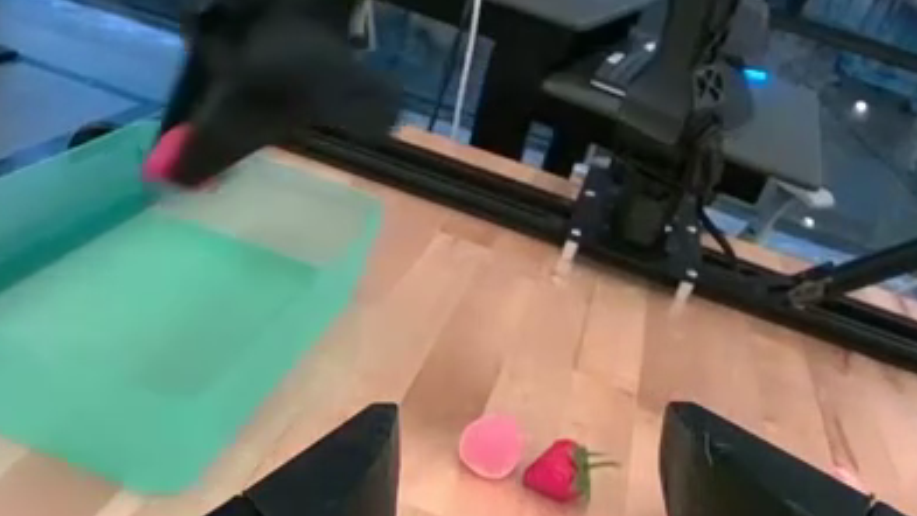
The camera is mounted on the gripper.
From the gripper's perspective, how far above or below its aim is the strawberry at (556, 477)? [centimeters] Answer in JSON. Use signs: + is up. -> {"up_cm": -16.5}
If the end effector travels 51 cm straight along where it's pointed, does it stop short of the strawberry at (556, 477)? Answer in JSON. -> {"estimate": false}
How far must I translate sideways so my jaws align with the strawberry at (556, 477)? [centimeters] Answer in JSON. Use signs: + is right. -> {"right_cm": 3.7}
